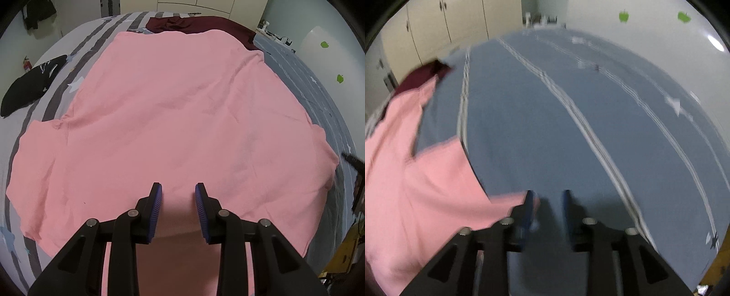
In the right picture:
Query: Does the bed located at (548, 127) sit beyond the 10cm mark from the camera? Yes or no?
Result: Yes
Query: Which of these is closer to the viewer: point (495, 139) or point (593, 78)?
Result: Point (495, 139)
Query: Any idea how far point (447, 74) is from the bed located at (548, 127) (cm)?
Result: 47.9cm
